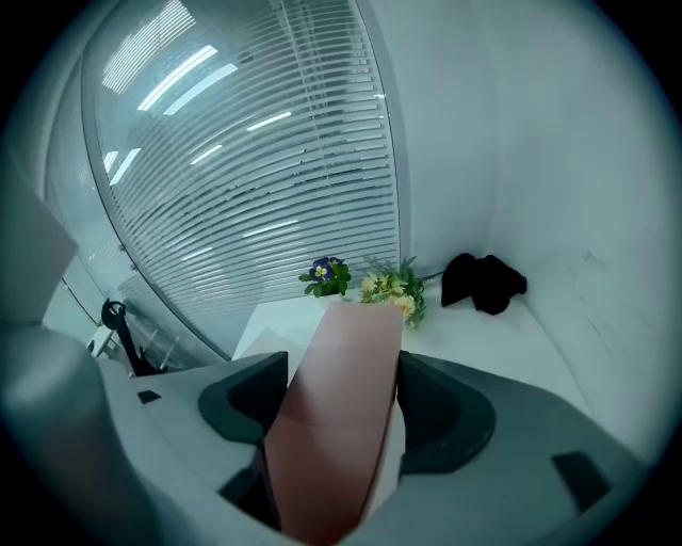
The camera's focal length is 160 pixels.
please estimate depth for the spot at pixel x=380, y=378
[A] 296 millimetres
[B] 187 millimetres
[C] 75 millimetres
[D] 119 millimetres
[C] 75 millimetres
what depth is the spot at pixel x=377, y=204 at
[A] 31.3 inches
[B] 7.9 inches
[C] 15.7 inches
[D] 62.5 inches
[C] 15.7 inches
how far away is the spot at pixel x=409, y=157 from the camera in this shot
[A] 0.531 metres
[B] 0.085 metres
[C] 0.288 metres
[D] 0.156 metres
[C] 0.288 metres
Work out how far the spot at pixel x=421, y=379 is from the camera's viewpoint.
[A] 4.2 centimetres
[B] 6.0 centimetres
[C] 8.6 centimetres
[B] 6.0 centimetres
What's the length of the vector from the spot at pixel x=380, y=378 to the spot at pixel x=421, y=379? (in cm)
2.3 centimetres
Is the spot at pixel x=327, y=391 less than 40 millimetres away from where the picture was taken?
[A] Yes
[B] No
[B] No
